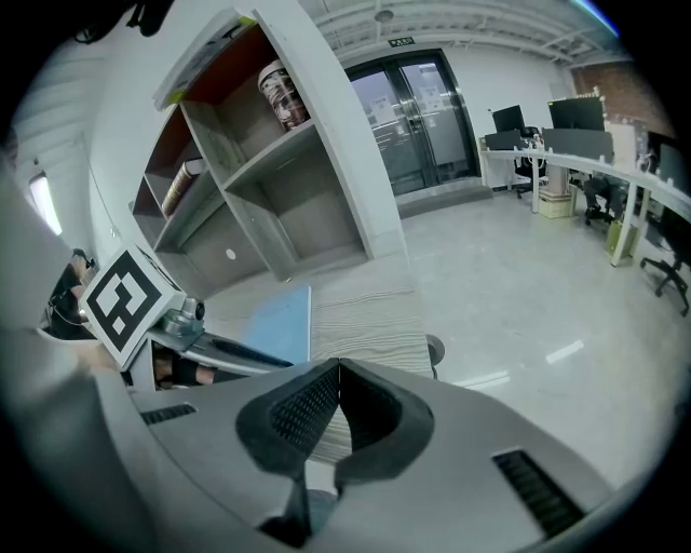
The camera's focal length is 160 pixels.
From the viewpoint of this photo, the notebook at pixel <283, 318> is 11 in away.
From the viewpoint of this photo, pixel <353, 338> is 8 in away.
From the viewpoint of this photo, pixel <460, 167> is 81 in away.
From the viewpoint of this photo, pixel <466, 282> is 44 in away.
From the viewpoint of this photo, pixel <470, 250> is 54 in away.
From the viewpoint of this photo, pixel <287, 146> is 10 in away.
